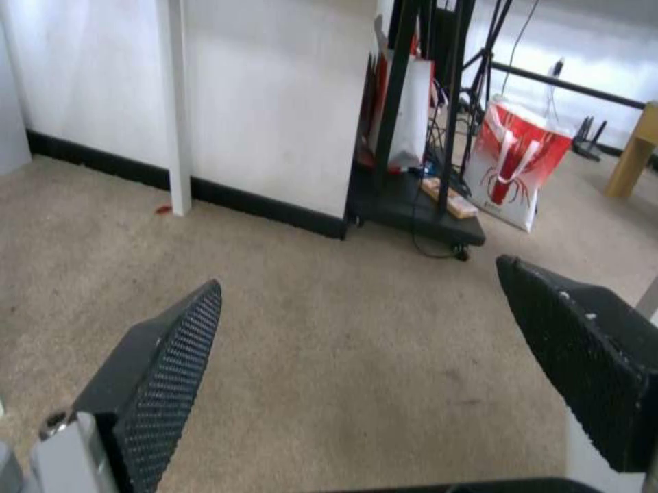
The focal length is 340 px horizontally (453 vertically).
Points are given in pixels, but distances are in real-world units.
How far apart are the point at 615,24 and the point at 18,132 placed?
3396 mm

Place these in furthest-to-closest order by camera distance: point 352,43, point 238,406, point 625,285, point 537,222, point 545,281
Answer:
point 537,222
point 625,285
point 352,43
point 238,406
point 545,281

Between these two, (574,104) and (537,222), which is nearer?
(537,222)

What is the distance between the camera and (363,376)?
0.62 m

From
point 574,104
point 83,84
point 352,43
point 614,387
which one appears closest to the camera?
point 614,387

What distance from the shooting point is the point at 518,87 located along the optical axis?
2.58 m

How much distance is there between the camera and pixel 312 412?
549mm

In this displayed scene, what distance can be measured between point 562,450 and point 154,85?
42.30 inches

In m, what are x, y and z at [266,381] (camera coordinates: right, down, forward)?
(-0.108, 0.166, 0.575)

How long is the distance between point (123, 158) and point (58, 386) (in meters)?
0.58

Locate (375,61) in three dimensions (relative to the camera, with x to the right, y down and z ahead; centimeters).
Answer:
(14.9, -45.6, 105.3)

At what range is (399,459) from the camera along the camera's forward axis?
1.711ft

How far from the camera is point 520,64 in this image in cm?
254.3

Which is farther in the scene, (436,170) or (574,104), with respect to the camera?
(574,104)

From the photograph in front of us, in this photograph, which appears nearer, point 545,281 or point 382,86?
point 545,281

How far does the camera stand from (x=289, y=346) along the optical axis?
2.098ft

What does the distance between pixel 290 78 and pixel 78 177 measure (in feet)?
2.05

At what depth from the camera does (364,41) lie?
74.7cm

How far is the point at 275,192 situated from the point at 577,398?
870 mm

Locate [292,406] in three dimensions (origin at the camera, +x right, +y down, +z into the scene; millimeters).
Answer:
(-61, 191, 550)

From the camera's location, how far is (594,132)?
262.7 cm

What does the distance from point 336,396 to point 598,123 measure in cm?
307.3

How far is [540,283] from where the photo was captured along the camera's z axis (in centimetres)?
9.8
